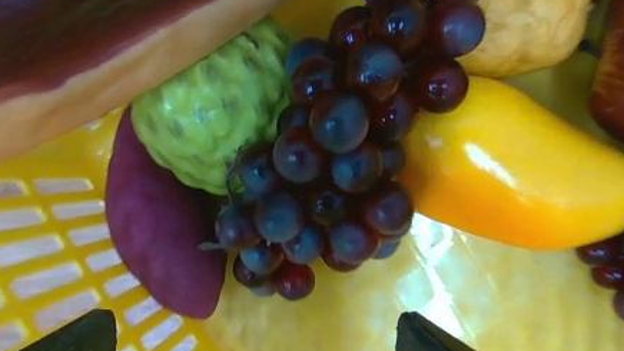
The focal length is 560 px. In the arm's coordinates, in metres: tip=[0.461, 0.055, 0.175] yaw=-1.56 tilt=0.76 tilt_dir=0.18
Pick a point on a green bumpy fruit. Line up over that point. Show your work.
Green bumpy fruit: pixel (199, 108)
Where the gripper would land: (300, 268)
Error right in the image ~ -0.035 m
Error up in the image ~ 0.067 m
Image right, in the arm's axes = (cos(yaw), sin(yaw)) = (cos(-1.56), sin(-1.56)) = (0.011, -1.000)
Image up, in the arm's axes = (-sin(yaw), cos(yaw)) = (1.000, 0.011)
Move = error right * image right + error up * image up = -0.035 * (0.011, -1.000) + 0.067 * (1.000, 0.011) = (0.067, 0.036) m
Target = tip + move = (0.461, 0.055) + (0.067, 0.036) = (0.528, 0.091) m
Distance to move = sqrt(0.067**2 + 0.036**2) = 0.076 m
Lined up before moving (within 0.02 m)? 0.076 >= 0.02, so no
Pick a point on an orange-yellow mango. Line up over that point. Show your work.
Orange-yellow mango: pixel (518, 172)
Where the gripper would land: (300, 268)
Error right in the image ~ 0.087 m
Error up in the image ~ 0.043 m
Image right, in the arm's axes = (cos(yaw), sin(yaw)) = (cos(-1.56), sin(-1.56)) = (0.011, -1.000)
Image up, in the arm's axes = (-sin(yaw), cos(yaw)) = (1.000, 0.011)
Move = error right * image right + error up * image up = 0.087 * (0.011, -1.000) + 0.043 * (1.000, 0.011) = (0.044, -0.087) m
Target = tip + move = (0.461, 0.055) + (0.044, -0.087) = (0.505, -0.032) m
Distance to move = sqrt(0.044**2 + (-0.087)**2) = 0.097 m
Lined up before moving (within 0.02 m)? 0.097 >= 0.02, so no
